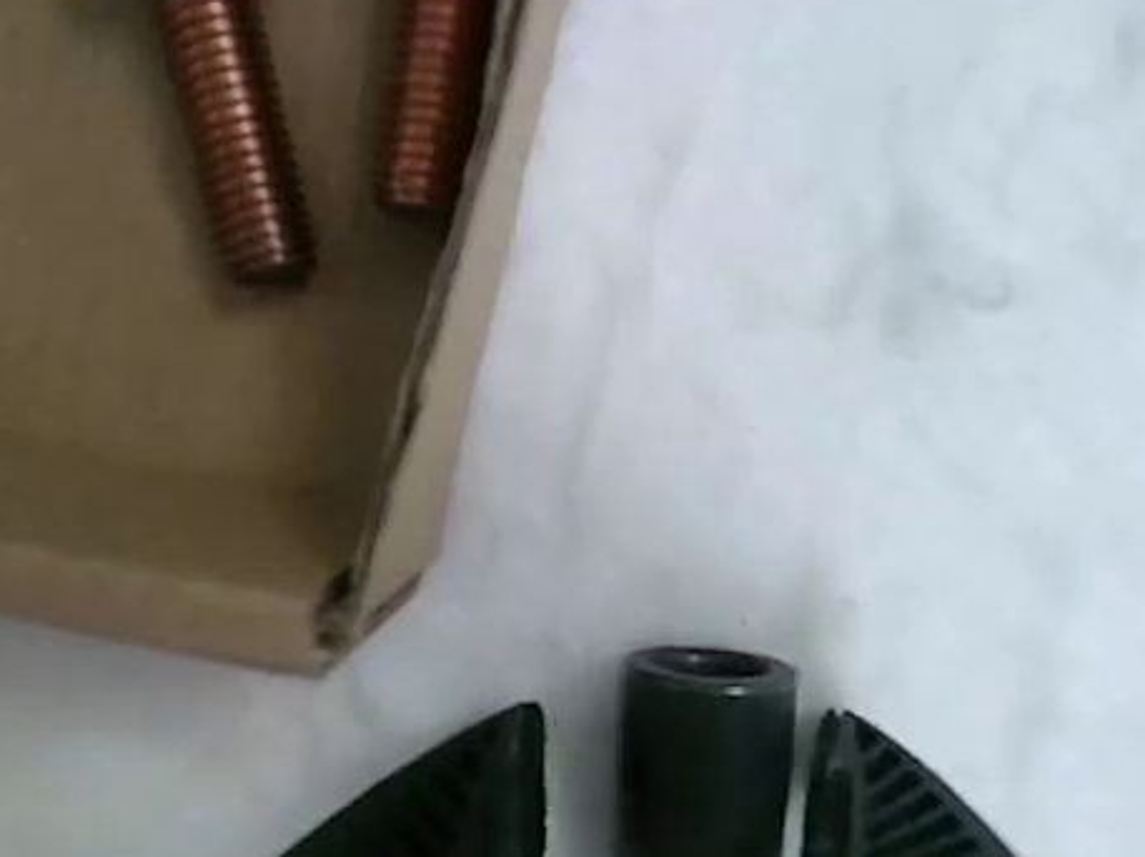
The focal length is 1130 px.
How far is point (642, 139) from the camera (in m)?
0.116
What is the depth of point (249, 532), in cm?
10.2
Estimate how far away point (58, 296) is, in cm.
12.0
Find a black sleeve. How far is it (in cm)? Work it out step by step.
Position in the image: (700, 830)
Endpoints: (617, 826), (782, 837)
Size in pixels = sqrt((782 - 617)**2 + (837 - 826)**2) = 165 px
Actual size ~ 1.7 cm
Distance = focal length * actual size / size in pixels = 1130 * 1.7 / 165 = 11.6 cm
